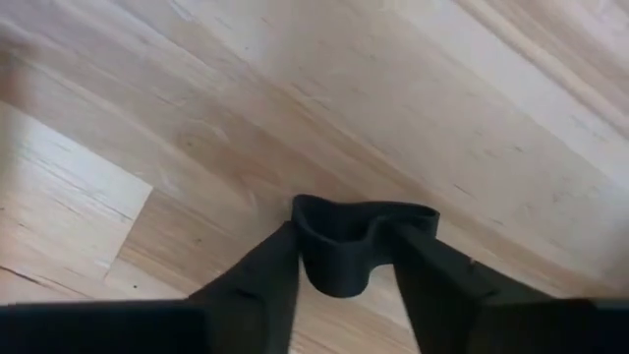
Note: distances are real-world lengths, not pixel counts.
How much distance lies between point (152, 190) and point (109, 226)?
0.066 ft

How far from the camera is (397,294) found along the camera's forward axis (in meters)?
0.116

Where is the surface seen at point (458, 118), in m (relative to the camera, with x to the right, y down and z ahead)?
(0.043, -0.018, 0.099)

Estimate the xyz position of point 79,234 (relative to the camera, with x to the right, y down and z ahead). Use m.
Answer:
(-0.080, 0.019, 0.104)

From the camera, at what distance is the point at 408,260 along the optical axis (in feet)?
0.288

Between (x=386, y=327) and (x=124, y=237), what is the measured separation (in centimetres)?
9.9

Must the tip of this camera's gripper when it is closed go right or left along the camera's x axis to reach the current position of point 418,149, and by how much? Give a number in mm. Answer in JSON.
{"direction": "right", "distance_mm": 20}

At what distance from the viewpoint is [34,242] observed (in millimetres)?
104

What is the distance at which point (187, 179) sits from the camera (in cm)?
10.0

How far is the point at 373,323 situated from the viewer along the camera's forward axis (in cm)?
11.9

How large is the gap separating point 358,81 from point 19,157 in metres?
0.106

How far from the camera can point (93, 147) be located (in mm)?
96

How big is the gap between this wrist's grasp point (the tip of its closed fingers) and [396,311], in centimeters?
3.7

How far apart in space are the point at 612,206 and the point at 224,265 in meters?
0.137

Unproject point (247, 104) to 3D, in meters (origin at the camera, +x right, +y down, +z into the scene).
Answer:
(-0.022, -0.022, 0.095)

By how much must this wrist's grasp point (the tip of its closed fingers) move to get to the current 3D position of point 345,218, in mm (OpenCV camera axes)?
(-3, -5, -8)

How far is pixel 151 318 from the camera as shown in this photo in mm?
35

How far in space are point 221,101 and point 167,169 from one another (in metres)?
0.028

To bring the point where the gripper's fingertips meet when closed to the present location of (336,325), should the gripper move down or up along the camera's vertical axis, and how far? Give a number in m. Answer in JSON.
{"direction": "down", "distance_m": 0.037}

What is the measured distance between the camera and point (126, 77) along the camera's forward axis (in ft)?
0.299

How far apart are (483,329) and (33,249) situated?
13.4cm

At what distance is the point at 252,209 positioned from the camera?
0.104m
